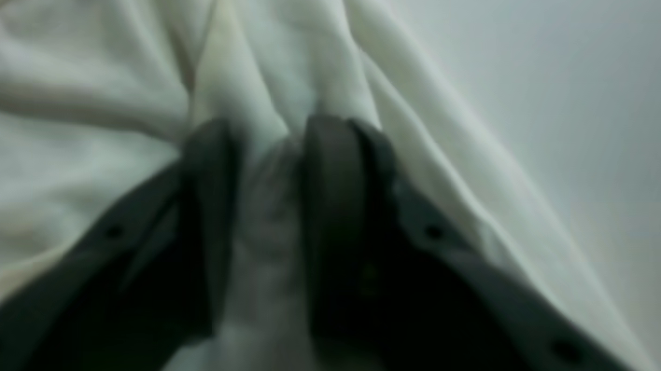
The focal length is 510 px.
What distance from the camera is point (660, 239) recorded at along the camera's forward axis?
0.305ft

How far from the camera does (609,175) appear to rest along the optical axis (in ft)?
0.319

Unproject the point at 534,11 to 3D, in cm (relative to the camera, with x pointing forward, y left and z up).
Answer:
(10.8, -4.1, 3.6)

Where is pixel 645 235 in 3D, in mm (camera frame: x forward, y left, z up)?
(94, -54, -9)

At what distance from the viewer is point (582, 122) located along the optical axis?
10.0 centimetres

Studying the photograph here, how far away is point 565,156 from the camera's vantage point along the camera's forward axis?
9.9cm

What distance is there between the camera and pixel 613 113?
0.326ft

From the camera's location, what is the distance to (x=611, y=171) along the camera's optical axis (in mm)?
97

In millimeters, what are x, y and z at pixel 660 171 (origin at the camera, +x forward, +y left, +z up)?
(95, -58, 2)

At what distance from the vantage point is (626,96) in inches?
3.92

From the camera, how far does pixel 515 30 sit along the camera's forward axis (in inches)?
4.25

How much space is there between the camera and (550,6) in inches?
4.22
